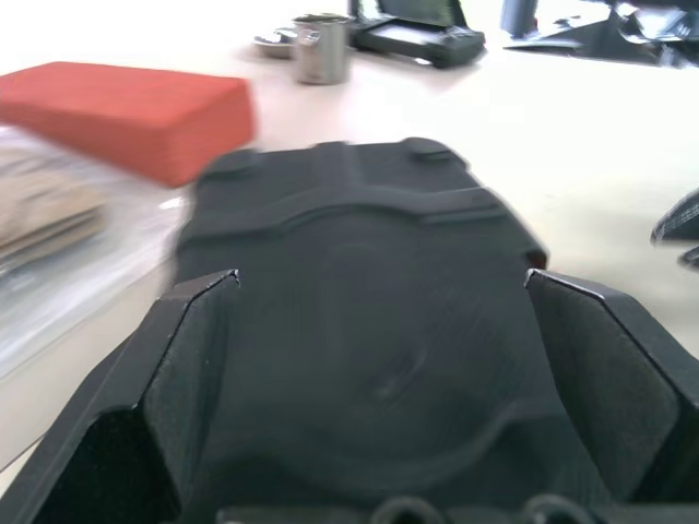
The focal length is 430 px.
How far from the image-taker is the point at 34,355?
7.46 inches

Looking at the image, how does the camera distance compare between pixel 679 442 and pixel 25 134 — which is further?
pixel 25 134

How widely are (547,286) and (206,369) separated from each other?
73 mm

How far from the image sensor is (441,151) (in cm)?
24.5

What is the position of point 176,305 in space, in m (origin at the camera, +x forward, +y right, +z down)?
(0.074, -0.030, 0.007)

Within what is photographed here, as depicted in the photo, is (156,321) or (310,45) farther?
(310,45)

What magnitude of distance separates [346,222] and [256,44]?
0.53m

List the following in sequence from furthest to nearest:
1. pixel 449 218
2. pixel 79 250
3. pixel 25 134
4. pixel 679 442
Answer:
1. pixel 25 134
2. pixel 79 250
3. pixel 449 218
4. pixel 679 442

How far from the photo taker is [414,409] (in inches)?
4.70

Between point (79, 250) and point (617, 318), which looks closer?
point (617, 318)

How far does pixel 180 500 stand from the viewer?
66 mm

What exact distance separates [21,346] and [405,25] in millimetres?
620

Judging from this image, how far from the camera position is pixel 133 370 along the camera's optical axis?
0.06m

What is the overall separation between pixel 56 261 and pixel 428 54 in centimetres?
49.1

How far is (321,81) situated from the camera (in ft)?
1.60

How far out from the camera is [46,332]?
20.0cm

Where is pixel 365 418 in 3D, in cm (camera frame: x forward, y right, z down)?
(11.7, 0.4, 4.2)

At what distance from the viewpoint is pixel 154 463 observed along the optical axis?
6.2 centimetres

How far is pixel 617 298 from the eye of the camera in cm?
7.6

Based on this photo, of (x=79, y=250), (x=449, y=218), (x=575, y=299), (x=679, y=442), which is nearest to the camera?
(x=679, y=442)

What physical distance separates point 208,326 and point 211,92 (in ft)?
1.03

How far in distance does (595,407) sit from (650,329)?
0.68 inches

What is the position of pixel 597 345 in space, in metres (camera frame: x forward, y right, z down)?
(0.075, 0.044, 0.014)
